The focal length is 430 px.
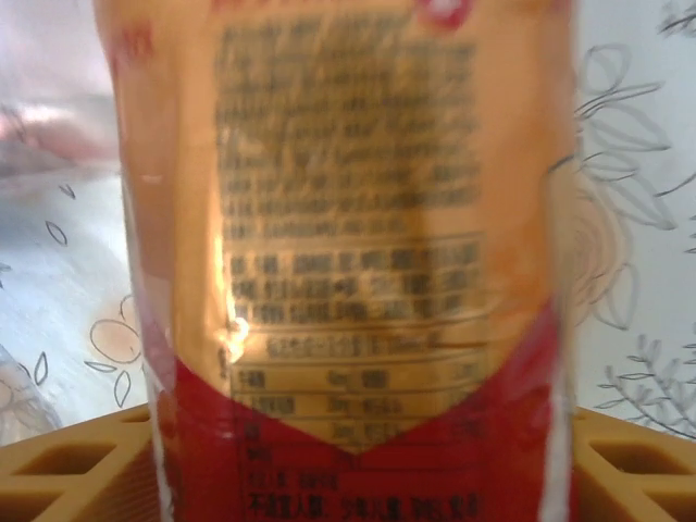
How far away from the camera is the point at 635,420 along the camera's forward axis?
0.346 feet

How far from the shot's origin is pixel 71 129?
9.0 centimetres

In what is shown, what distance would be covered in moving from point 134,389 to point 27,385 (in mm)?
27

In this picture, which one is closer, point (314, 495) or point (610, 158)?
point (314, 495)

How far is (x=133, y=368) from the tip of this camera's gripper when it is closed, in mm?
56

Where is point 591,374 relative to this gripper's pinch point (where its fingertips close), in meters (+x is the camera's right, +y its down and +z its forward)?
(0.058, -0.007, 0.009)

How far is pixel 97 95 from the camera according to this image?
0.287ft

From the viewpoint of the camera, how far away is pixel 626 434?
72 millimetres

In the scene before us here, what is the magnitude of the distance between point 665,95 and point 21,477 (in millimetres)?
130

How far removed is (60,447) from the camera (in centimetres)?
7.0

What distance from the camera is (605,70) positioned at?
0.08 metres

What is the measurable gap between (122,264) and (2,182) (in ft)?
0.10

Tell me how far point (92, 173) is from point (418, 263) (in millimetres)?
80

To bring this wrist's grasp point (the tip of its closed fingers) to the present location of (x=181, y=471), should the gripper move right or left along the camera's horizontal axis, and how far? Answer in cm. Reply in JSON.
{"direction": "left", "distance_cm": 2.2}

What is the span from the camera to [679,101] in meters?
0.09

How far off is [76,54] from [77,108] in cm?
1.0

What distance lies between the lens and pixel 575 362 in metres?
0.10

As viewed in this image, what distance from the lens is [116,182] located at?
92 millimetres

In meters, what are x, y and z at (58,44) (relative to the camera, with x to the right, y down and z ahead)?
(-0.058, -0.043, 0.085)

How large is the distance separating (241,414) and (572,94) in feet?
0.27

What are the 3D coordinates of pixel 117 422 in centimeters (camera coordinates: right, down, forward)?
(-4.2, 2.9, 7.7)

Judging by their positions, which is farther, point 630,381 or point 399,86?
point 630,381

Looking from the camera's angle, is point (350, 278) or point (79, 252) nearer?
point (350, 278)

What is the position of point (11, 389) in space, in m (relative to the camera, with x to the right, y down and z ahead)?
(-0.086, 0.033, 0.108)
